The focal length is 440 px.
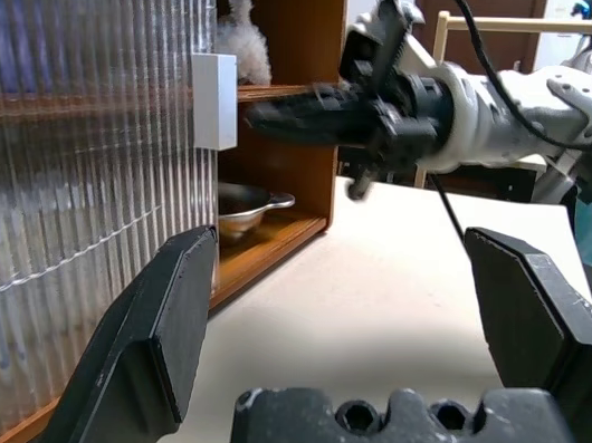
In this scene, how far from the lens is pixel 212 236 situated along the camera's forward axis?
10.6 cm

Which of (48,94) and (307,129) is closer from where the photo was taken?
(48,94)

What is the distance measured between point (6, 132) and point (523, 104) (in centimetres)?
28.9

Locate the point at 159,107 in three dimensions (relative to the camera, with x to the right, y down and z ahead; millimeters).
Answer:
(-80, -67, 261)

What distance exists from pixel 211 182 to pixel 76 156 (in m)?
0.105

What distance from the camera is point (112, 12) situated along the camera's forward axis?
0.224m

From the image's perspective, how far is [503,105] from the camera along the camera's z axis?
28.0 centimetres

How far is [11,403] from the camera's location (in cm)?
21.2

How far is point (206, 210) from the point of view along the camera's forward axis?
1.028 ft

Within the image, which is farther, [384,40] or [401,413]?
[384,40]

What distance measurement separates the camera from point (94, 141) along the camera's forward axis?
22.8 cm

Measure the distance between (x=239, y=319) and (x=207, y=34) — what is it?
0.658ft

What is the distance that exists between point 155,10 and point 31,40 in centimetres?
7.8

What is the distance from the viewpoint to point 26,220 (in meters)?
0.203

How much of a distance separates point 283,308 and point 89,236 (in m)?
0.163

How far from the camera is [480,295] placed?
100 millimetres

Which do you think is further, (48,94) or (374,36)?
(374,36)

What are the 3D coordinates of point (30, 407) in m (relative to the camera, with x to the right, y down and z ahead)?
(-0.131, 0.092, 0.221)

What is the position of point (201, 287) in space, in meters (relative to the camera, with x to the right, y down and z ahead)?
(-0.020, 0.014, 0.096)

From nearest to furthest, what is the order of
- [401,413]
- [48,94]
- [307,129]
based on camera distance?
1. [401,413]
2. [48,94]
3. [307,129]

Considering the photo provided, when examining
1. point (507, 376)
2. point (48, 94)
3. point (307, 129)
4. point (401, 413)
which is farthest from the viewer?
point (307, 129)

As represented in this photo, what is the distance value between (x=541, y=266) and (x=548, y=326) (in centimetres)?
1.3

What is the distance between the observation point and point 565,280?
0.251ft
